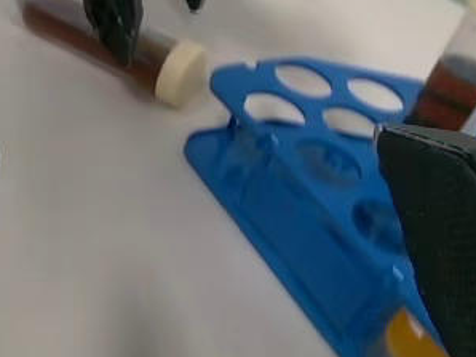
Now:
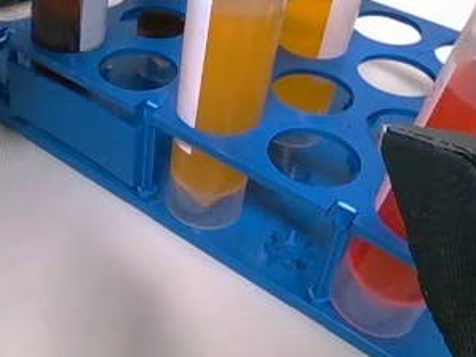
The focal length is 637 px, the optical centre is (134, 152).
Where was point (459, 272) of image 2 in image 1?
on the gripper
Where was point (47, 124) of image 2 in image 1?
[273, 234]
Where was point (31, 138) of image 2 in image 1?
[250, 239]
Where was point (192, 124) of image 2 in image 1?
hidden
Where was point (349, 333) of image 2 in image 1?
out of view
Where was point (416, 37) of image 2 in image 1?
out of view
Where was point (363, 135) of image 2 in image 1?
out of view
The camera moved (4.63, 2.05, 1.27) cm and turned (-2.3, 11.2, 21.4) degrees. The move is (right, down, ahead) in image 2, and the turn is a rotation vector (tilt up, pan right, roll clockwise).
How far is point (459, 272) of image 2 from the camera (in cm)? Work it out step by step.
Same point in image 1: it moves with the camera, so can't triangulate
Depth ≈ 8.2 cm
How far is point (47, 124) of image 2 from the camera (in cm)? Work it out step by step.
Same point in image 1: (273, 234)
Lens distortion: small
Corrected for the turn = (273, 234) rotated by (2.3, -11.2, -21.4) degrees = (164, 175)
Parallax in x = 164 - 47 = 117 px
Pixels from centre = 164 - 134 = 30 px
Depth = (focal length · move right - pixels from centre · move ahead) / parallax = (637 · 4.63 - 30 · 1.27) / 117 = (2949.31 - 38.1) / 117 = 2911.21 / 117 = 24.9 cm
